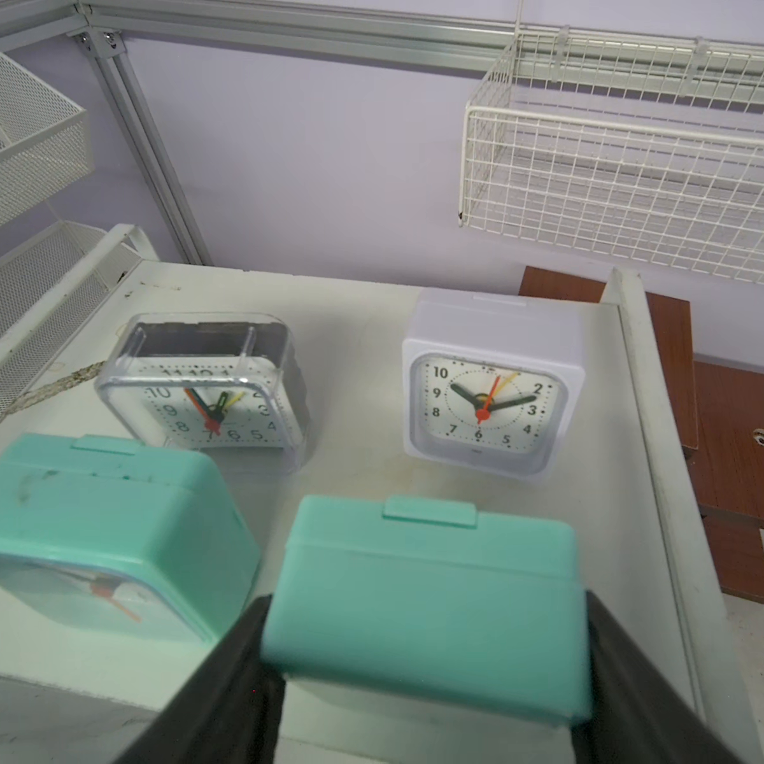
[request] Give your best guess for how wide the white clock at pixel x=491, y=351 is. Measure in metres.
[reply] Close to 0.059 metres.
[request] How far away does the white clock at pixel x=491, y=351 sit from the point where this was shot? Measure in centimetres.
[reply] The white clock at pixel x=491, y=351 sits about 13.7 centimetres away.
